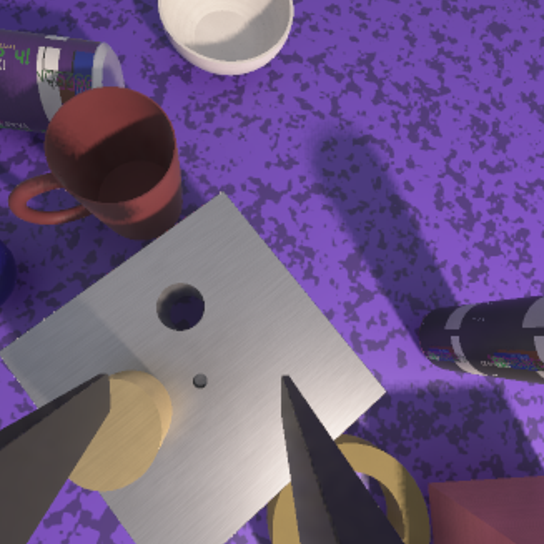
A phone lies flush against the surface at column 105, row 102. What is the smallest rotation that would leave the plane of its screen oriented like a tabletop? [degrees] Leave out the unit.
89
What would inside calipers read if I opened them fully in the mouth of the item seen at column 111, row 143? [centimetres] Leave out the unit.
7
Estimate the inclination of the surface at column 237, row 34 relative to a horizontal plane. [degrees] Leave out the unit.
0
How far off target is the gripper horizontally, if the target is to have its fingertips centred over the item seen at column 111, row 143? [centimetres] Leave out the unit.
15
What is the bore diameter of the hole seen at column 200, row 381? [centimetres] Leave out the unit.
1
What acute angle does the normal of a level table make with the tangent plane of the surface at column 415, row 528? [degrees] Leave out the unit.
90
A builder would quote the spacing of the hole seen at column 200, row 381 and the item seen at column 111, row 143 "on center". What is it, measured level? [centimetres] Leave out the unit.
15
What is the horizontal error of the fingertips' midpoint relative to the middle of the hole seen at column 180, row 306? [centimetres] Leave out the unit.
4
